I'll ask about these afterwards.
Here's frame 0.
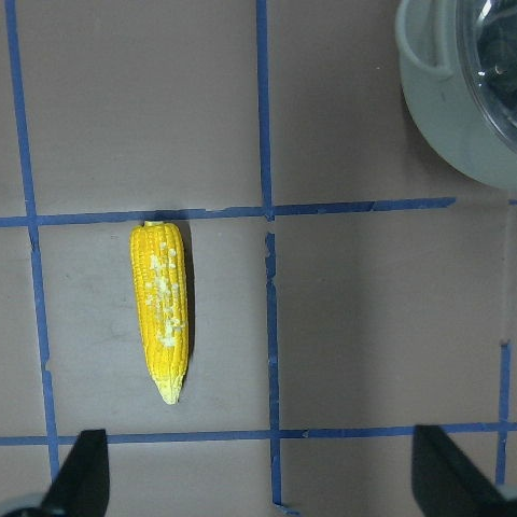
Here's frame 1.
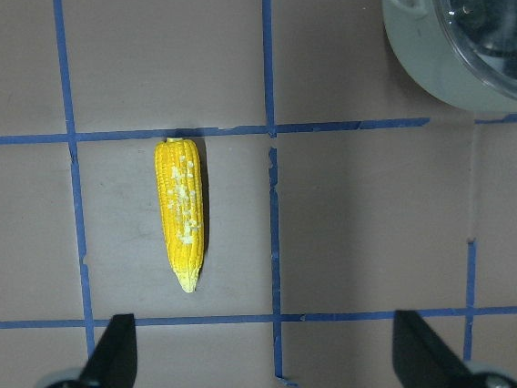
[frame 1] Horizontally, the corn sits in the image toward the left.
